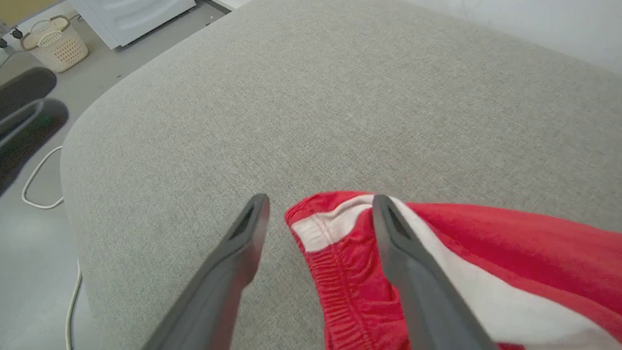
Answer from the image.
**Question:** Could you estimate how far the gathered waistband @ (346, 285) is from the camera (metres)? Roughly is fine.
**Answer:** approx. 0.15 metres

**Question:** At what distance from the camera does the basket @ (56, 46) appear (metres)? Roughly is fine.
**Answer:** approx. 1.28 metres

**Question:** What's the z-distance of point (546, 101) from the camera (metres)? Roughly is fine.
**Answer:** approx. 0.21 metres

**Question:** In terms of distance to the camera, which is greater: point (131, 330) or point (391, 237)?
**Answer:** point (131, 330)

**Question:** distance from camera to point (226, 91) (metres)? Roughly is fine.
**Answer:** approx. 0.31 metres

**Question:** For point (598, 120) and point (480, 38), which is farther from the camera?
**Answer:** point (480, 38)

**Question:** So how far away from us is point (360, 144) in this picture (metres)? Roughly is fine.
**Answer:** approx. 0.22 metres

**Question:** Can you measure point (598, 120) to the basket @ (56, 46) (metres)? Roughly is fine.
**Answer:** approx. 1.86 metres

